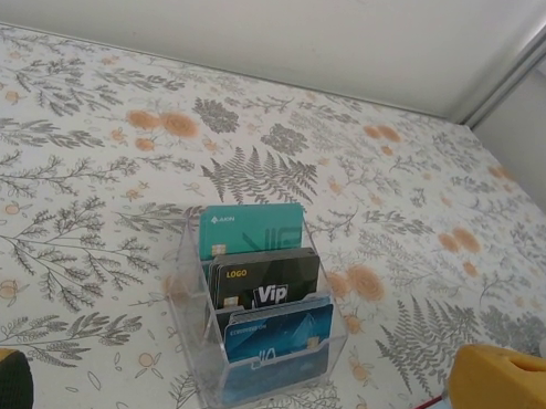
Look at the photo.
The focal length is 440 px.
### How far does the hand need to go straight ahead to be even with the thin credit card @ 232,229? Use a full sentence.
The approach depth from the fingertips to the thin credit card @ 232,229 is about 202 mm.

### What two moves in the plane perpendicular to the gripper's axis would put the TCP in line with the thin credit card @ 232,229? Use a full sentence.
The sideways and vertical offset from the gripper's axis to the thin credit card @ 232,229 is 2 mm to the left and 75 mm down.

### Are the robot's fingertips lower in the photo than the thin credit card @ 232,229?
Yes.

